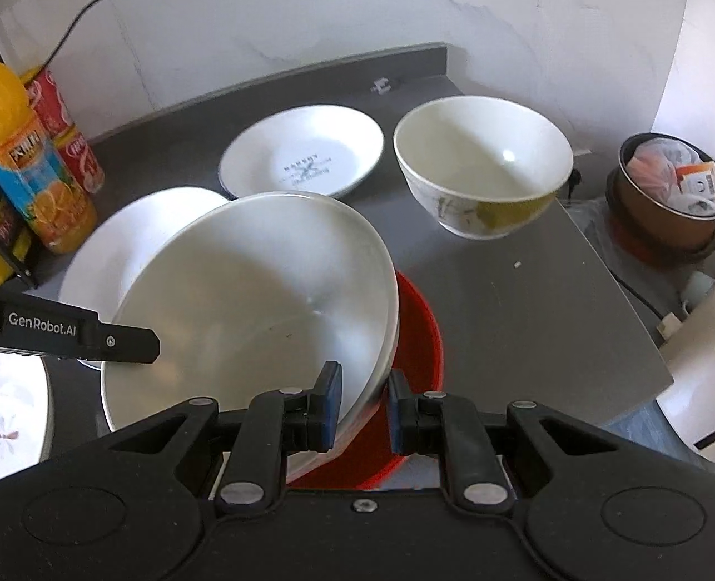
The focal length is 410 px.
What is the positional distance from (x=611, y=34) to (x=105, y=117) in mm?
830

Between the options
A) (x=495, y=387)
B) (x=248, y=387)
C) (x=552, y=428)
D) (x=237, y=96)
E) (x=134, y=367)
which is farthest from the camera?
(x=237, y=96)

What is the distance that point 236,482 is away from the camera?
5.9cm

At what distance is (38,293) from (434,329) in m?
0.457

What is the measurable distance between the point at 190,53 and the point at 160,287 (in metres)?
0.403

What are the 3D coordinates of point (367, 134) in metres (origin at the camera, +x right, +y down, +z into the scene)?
(0.010, -0.165, 0.414)

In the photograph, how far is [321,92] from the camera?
510 mm

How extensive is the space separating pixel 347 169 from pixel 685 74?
0.762m

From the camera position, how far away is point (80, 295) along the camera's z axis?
34.1cm

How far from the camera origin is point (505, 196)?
368 millimetres

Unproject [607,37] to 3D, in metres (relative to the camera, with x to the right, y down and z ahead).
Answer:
(0.440, -0.441, 0.519)

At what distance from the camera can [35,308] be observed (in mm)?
115

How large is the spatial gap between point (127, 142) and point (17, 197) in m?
0.197

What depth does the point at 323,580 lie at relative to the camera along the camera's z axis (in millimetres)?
41

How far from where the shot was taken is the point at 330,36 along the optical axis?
466mm

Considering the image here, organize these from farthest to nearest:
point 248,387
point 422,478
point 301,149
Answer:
point 301,149, point 422,478, point 248,387

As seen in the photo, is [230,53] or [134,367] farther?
[230,53]

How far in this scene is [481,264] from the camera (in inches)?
13.07

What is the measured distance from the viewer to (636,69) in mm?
578

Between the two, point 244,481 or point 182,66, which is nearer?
point 244,481

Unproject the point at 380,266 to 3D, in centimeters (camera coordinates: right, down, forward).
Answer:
(0.9, -0.9, 15.7)

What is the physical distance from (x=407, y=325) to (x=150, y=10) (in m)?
0.481

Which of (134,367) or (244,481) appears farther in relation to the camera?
(134,367)
